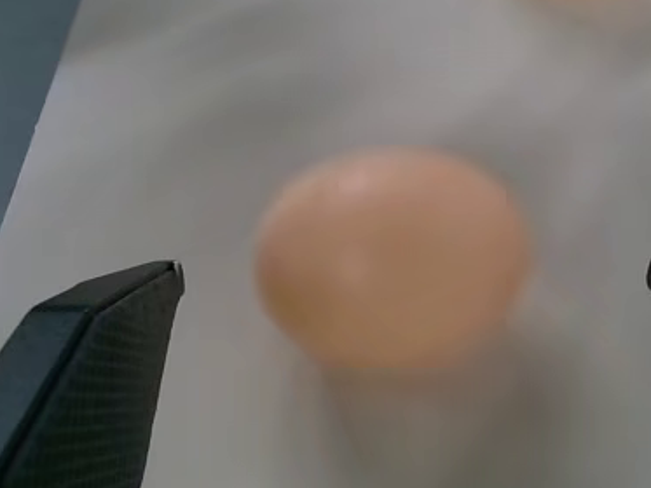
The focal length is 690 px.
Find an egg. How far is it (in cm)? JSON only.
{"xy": [391, 255], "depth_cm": 12.2}
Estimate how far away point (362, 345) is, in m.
0.129
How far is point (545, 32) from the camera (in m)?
0.212
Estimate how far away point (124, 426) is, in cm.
7.8
